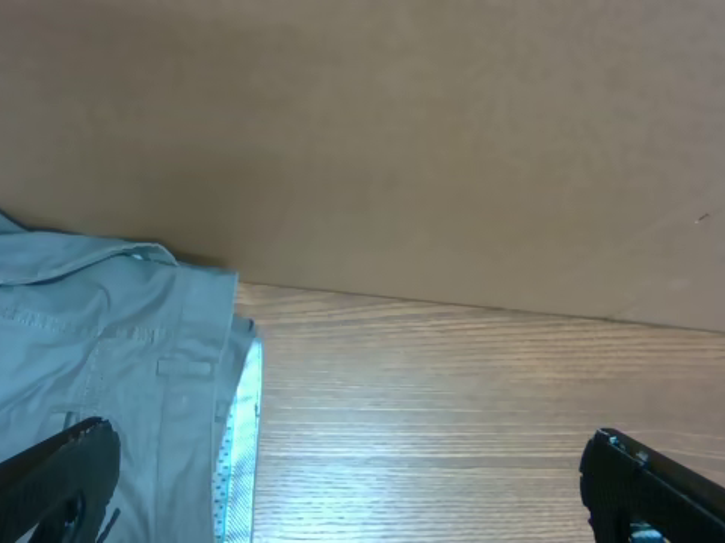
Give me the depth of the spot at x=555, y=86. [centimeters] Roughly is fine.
27 cm

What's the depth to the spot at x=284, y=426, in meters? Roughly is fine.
0.45 m

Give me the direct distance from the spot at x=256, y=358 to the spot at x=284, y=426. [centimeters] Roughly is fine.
7 cm

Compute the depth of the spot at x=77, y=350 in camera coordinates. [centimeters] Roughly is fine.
36 cm

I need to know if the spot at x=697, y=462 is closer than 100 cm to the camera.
yes

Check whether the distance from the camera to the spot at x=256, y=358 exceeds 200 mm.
yes

